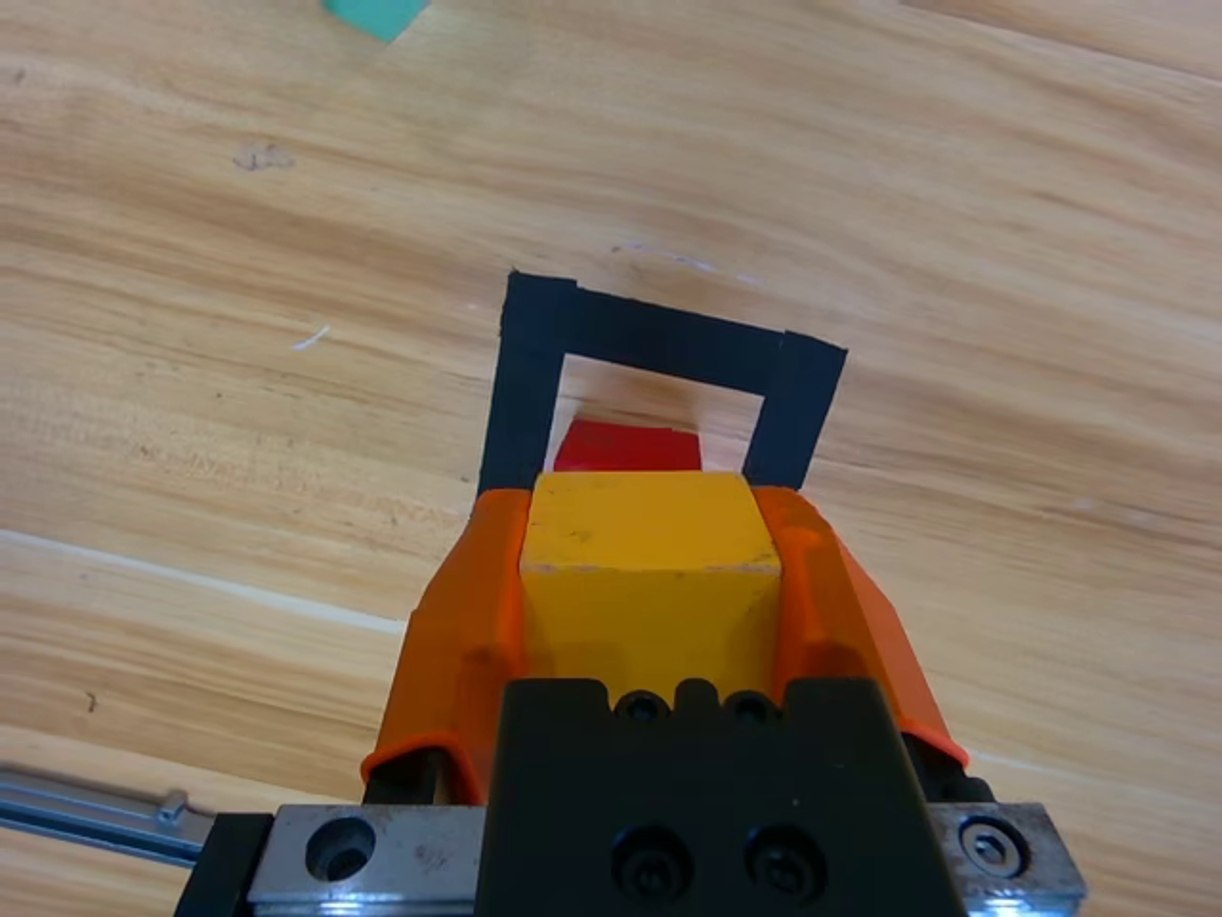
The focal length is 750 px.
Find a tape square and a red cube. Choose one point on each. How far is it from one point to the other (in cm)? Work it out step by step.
Tape square: pixel (526, 383), depth ≈ 23.3 cm
Red cube: pixel (627, 446), depth ≈ 21.6 cm
Offset in the image plane ≈ 3.7 cm
Depth offset = 23.3 - 21.6 = 1.7 cm
Distance = √(offset in the image plane² + depth offset²) = √(3.7² + 1.7²) = 4.1 cm
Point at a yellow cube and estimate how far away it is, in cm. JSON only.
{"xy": [650, 554], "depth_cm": 11.3}
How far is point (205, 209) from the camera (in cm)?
22.1
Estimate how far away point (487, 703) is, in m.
0.095
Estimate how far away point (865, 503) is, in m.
0.239
